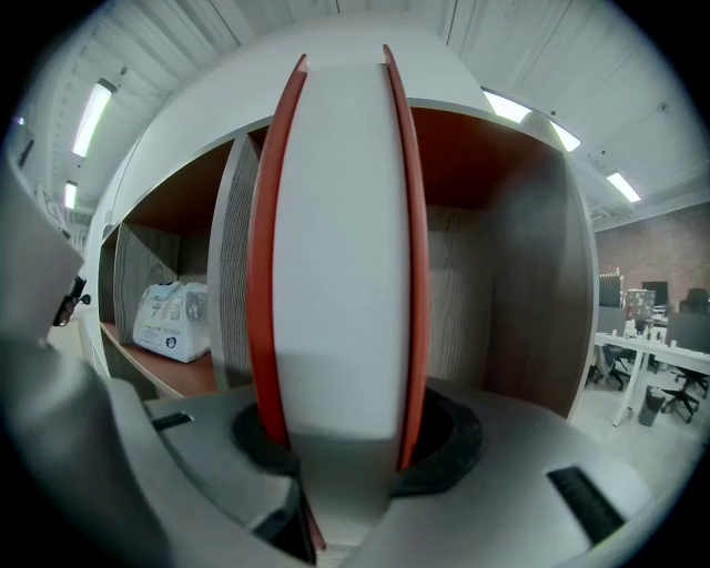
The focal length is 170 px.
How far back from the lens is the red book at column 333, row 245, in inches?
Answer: The depth is 2.9 inches.
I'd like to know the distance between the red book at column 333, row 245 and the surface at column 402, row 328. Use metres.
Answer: I'd say 0.047 metres.
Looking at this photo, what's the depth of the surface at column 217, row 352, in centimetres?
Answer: That's 8.0 centimetres.
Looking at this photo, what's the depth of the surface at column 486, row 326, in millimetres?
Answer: Estimated at 181 millimetres.
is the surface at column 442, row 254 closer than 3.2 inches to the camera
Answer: Nope
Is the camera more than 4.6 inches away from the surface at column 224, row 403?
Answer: Nope
